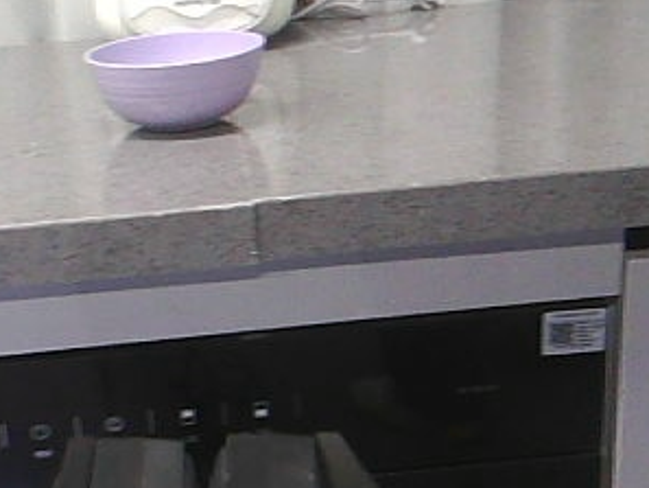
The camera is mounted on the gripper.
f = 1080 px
Q: How far does the camera sit from the surface at (77, 300)?
A: 0.648 m
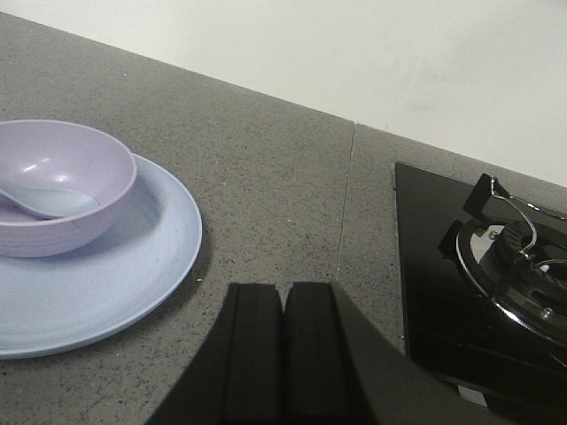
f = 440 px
Q: How far does the camera sit from the surface at (210, 316)?
A: 0.315 m
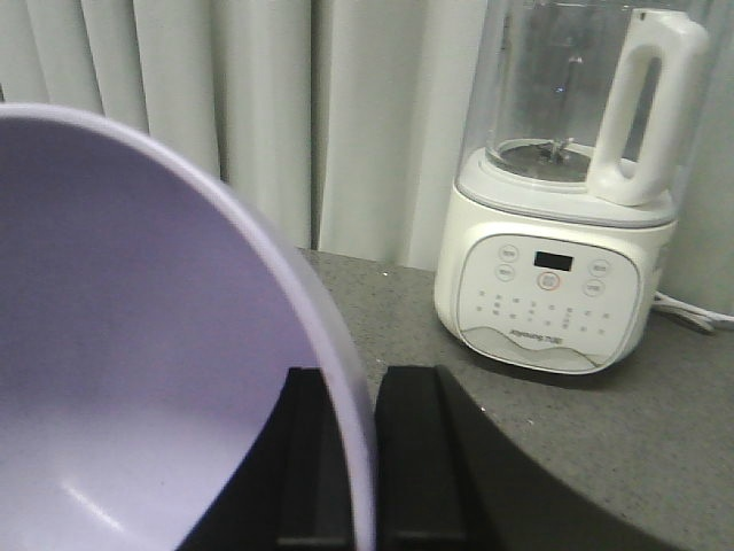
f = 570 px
Q: How far does the camera sit from the surface at (336, 231)?
A: 0.741 m
